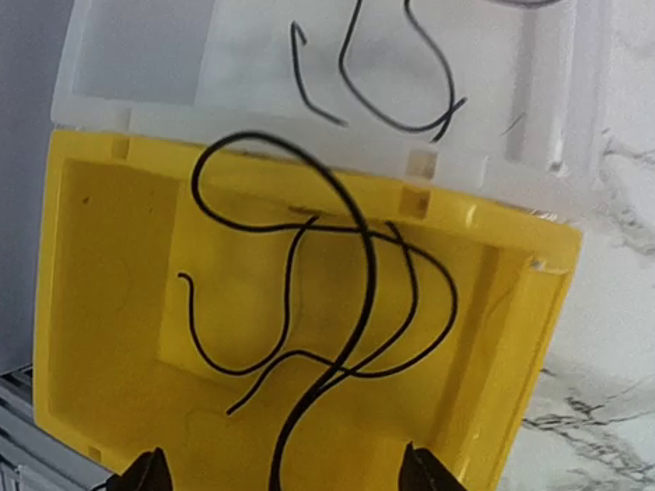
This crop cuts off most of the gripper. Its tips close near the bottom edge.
**Compute the distance from the fingertips to the yellow bin at (97, 305). (Unit: millimetres) Answer in JSON.**
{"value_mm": 116}

**Figure out the three-component gripper-frame offset to the white bin at (144, 39). (Unit: millimetres) Answer in JSON. Use signs: + is right and down and forward.**
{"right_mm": -54, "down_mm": -84, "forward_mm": 121}

